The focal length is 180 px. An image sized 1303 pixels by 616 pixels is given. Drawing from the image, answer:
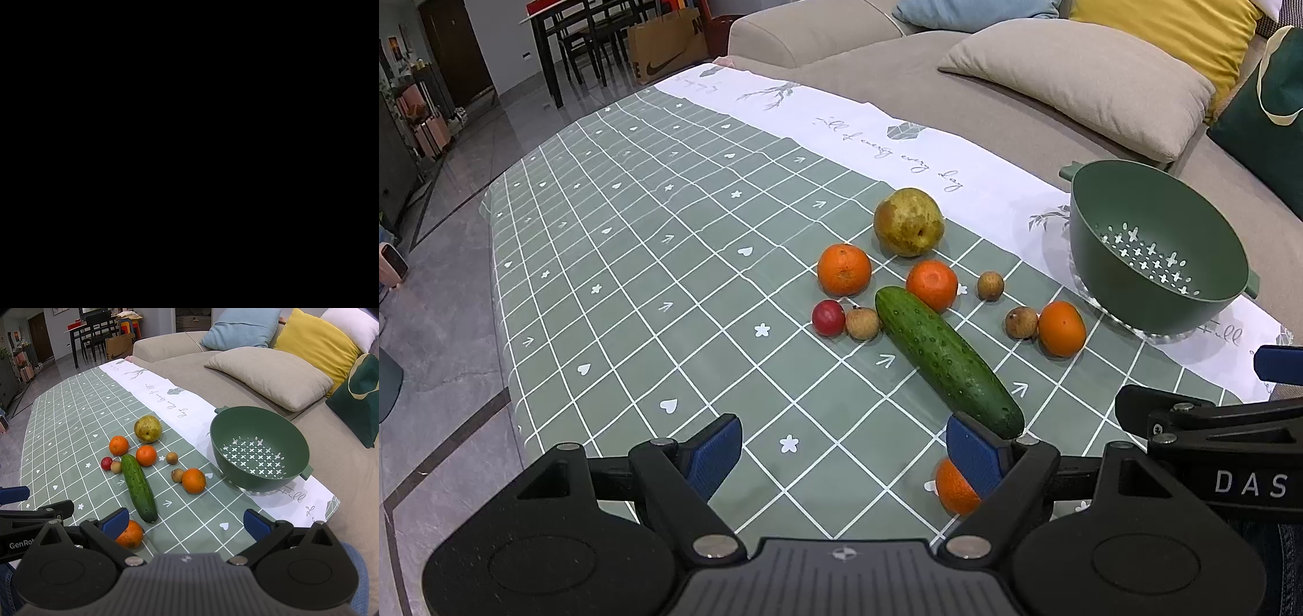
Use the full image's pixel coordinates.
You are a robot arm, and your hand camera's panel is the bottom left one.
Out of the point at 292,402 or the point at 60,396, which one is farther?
the point at 60,396

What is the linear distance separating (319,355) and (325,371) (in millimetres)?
83

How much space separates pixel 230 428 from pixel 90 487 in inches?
12.56

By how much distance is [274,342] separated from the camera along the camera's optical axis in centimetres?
71.2

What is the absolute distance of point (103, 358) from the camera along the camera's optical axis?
2.33 m

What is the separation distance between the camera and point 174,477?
1.049 feet

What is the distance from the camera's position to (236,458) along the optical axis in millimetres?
367

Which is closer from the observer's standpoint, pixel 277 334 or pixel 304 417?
pixel 304 417

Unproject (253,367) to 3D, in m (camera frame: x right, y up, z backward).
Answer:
(0.224, 0.342, -0.505)

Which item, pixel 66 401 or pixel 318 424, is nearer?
pixel 318 424

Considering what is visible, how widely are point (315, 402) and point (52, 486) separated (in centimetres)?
88.2

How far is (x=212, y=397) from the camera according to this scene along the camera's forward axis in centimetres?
51.7

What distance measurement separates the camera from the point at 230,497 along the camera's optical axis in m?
0.31

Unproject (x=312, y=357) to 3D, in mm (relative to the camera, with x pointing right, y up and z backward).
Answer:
(574, 506, -539)

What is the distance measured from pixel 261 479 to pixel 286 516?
102 millimetres

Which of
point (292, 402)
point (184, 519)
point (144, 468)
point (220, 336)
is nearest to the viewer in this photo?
point (184, 519)

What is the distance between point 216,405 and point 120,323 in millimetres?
2743

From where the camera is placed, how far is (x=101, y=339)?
6.899 ft

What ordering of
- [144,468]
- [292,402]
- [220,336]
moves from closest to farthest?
[144,468], [292,402], [220,336]

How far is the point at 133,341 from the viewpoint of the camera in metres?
1.99

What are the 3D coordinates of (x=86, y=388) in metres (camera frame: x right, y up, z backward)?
(-0.435, 0.341, -0.623)

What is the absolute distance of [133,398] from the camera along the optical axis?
532 mm

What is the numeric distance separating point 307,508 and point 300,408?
317mm
